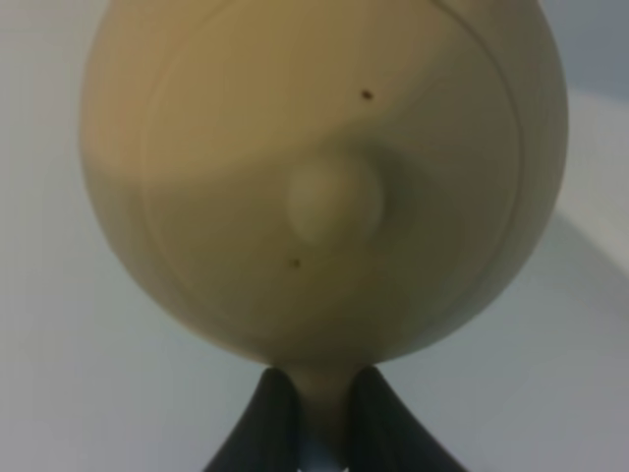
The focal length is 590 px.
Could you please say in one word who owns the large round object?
Unknown
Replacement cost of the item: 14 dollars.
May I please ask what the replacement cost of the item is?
14 dollars
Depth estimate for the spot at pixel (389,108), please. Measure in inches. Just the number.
3.4
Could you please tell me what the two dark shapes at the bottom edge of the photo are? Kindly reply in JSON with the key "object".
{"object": "gripper fingers"}
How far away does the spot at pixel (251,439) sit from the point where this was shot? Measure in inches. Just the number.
3.6
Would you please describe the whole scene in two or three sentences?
A round, yellowish-beige object with a raised knob in the middle and two small dark spots fills much of the view. Two dark gripper fingers reach in from the bottom around a narrow part of it. The background is a plain, pale grey surface with some shadows.
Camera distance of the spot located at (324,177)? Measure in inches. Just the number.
3.5
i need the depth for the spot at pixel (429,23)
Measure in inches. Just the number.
3.3
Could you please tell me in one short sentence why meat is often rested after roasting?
Resting helps the meat keep its juices when it is cut.
